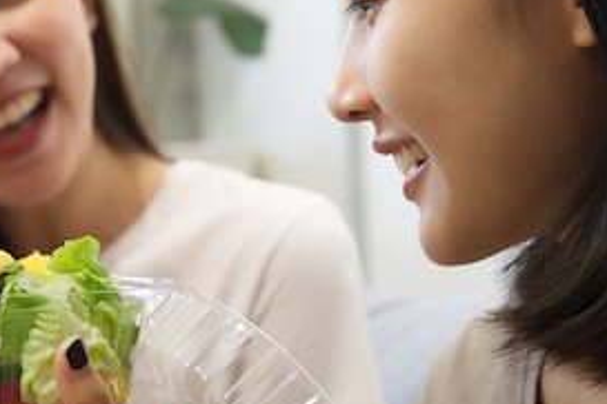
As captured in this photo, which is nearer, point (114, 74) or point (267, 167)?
point (114, 74)

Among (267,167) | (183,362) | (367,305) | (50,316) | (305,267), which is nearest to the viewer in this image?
(50,316)

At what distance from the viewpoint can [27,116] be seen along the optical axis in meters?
1.26

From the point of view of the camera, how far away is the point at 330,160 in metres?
2.32

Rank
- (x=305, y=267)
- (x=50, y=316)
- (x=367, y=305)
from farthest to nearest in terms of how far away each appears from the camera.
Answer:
(x=367, y=305), (x=305, y=267), (x=50, y=316)

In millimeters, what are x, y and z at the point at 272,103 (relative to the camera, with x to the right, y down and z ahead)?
(-57, -182, 2493)

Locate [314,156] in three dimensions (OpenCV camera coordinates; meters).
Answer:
(0.02, -0.08, 2.37)

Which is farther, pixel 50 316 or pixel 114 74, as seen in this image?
pixel 114 74

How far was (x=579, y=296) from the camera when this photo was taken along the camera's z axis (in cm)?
84

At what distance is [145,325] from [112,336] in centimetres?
6

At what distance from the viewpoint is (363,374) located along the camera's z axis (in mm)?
1241

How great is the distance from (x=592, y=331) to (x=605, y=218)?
7 cm

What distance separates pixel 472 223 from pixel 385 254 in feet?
4.39

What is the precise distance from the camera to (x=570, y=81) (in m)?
0.83

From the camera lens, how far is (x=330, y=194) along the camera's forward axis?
7.67 feet

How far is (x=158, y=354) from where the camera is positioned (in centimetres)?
87

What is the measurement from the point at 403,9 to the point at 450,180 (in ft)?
0.36

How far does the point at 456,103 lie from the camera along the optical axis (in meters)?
0.83

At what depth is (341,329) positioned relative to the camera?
126cm

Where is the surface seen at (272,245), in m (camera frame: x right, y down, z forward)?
(-0.03, 0.04, 1.29)

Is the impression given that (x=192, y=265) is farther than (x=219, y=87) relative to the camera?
No

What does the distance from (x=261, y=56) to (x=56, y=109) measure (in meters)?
1.25

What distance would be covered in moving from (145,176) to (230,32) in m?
1.13
